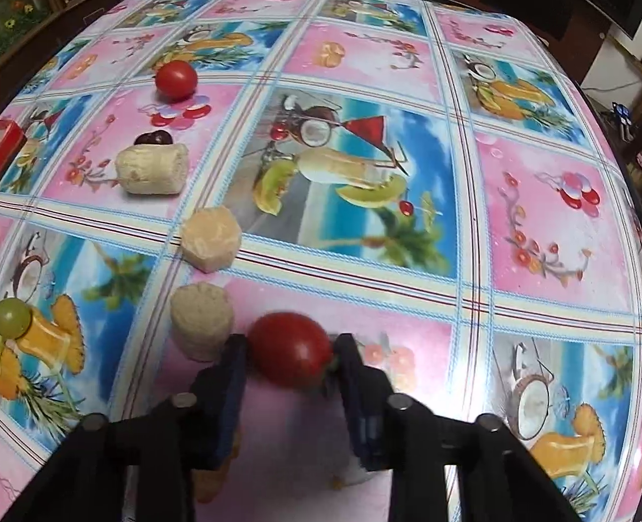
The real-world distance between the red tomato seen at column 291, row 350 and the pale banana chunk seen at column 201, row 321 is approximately 3.5cm.
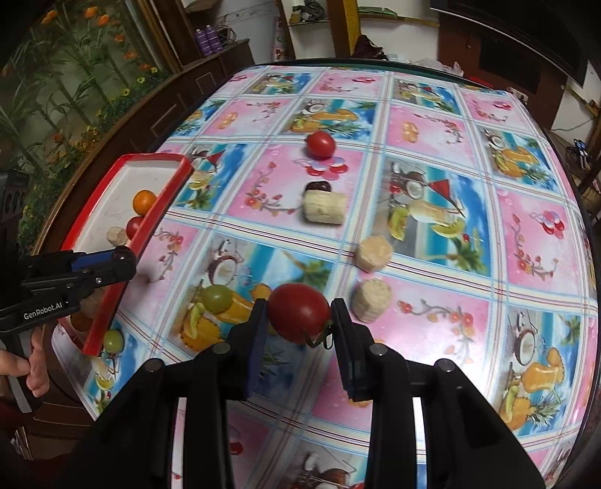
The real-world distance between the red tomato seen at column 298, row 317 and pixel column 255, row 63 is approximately 187.4cm.
